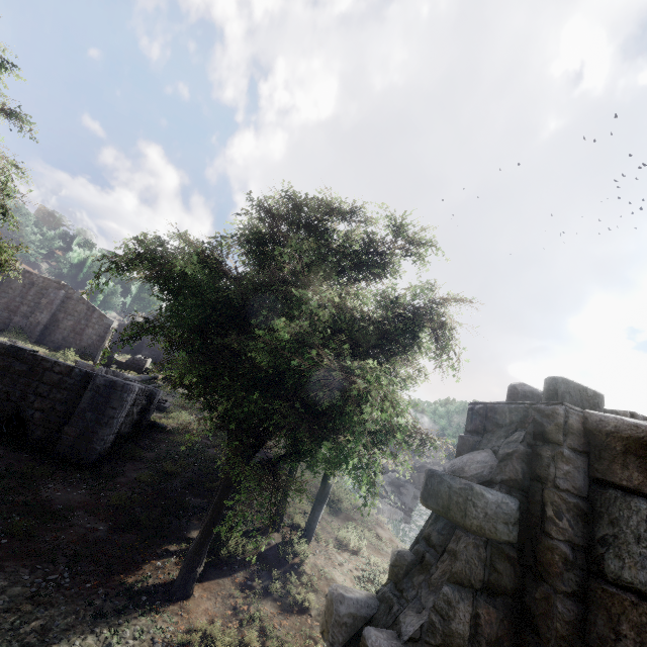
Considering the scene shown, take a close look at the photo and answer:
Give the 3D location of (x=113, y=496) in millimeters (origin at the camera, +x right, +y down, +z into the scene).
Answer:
(-6424, 5309, 9906)

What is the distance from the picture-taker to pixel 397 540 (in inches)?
572

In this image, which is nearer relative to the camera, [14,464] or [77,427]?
[14,464]

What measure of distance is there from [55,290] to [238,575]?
108 feet

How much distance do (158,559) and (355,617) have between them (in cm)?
794

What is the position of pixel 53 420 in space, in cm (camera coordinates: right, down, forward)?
(-1006, 359, 1204)

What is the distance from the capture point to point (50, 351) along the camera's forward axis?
93.0ft

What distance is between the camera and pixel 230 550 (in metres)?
9.25

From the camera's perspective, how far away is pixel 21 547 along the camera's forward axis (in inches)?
288

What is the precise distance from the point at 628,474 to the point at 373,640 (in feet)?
7.86

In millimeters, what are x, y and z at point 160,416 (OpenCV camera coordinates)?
(-10299, 5835, 20406)

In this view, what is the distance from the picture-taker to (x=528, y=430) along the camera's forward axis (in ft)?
10.1

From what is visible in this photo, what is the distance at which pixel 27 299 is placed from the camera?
29.9 m

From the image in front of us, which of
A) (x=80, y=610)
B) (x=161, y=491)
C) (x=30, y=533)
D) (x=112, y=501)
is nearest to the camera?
(x=80, y=610)

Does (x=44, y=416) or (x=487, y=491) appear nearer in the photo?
(x=487, y=491)

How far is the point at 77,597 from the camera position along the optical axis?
6559mm

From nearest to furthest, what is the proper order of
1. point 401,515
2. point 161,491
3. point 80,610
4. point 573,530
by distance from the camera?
point 573,530
point 80,610
point 161,491
point 401,515

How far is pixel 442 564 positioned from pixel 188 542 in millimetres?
9118

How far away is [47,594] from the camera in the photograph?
638 centimetres

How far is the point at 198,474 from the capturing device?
12969 millimetres

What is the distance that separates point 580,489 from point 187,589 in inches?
334

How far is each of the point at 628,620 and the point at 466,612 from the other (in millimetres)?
1094

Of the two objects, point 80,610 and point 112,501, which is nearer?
point 80,610
